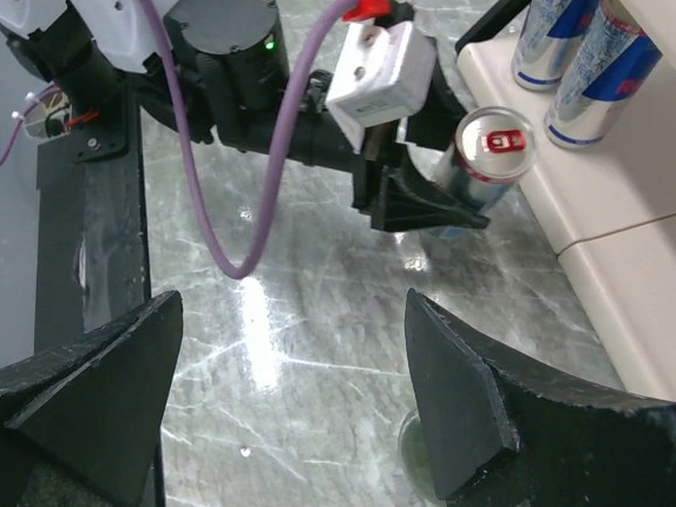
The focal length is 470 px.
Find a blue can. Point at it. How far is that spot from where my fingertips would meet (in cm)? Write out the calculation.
Where the fingertips would meet: pixel (290, 304), depth: about 14.9 cm
Blue can: pixel (617, 57), depth: about 31.0 cm
Forward = object depth - fingertip depth = 31.0 - 14.9 = 16.1 cm
Right of the fingertips: about 21.5 cm
Down from the fingertips: about -14.6 cm
Total distance = sqrt(forward^2 + right^2 + down^2) = sqrt(16.1^2 + 21.5^2 + (-14.6)^2) = 30.6 cm
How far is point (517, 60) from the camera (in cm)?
42.8
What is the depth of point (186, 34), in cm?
25.8
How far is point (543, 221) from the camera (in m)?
0.398
